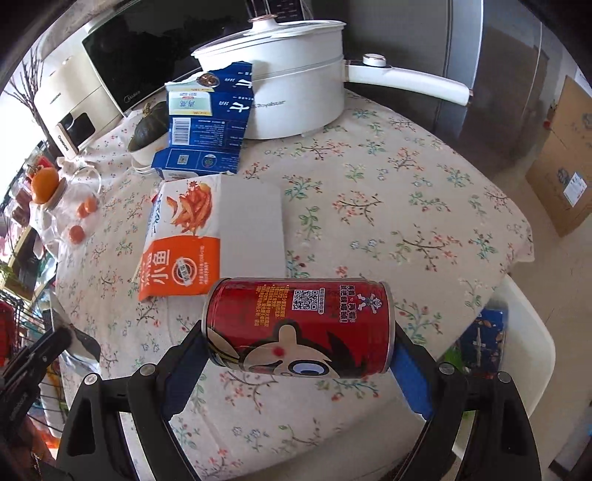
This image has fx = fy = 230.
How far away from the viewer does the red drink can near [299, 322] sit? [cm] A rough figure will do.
About 9 centimeters from the camera.
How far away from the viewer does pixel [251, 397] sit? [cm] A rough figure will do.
About 17 centimeters from the camera.
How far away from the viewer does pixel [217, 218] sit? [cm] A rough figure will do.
About 20 centimeters from the camera.
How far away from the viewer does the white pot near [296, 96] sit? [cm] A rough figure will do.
About 25 centimeters from the camera.
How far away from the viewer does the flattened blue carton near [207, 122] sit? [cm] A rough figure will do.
About 27 centimeters from the camera.
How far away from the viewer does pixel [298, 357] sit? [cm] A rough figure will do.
About 9 centimeters from the camera.
